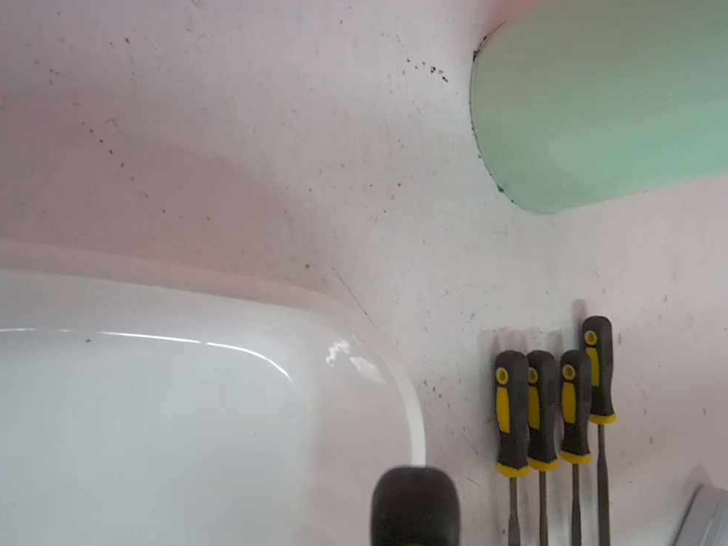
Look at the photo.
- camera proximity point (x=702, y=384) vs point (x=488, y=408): point (x=488, y=408)
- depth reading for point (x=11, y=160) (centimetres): 16.9
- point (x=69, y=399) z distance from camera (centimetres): 16.8
